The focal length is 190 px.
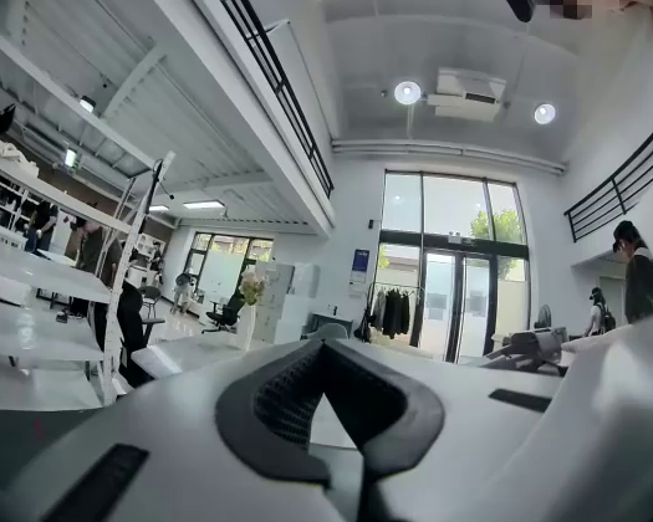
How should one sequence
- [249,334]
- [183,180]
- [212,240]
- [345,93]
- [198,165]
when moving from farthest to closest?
[212,240]
[345,93]
[183,180]
[198,165]
[249,334]

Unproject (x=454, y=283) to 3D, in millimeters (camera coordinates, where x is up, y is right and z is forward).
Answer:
(-489, 2590, 3415)

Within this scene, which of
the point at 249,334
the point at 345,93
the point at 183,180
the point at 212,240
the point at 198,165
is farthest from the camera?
the point at 212,240

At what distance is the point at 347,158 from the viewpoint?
4.457 metres

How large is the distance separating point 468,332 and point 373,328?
1915 mm

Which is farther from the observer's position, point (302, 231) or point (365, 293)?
point (302, 231)

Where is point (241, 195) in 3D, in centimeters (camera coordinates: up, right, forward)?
(124.0, -161.3, 327.4)

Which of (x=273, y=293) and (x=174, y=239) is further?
(x=174, y=239)

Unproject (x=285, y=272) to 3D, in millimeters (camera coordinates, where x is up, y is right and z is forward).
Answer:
(-236, -803, 3637)

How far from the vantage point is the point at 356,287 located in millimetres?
3609

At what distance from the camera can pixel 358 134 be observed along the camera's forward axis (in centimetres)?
427.7

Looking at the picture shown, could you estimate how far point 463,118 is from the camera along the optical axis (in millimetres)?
3166

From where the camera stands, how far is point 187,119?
152.6 cm

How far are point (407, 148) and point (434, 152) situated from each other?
2.190ft

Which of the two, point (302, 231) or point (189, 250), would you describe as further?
point (189, 250)

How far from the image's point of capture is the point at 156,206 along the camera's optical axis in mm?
3669

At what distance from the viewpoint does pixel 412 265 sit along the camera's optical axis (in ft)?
12.115

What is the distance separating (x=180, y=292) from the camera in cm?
416.9

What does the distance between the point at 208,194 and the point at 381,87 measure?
4395 millimetres

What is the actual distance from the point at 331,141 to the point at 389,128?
158.3 centimetres

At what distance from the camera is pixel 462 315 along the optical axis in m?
3.225

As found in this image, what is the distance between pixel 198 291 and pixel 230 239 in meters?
1.798

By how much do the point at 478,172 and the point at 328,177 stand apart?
3.643 metres
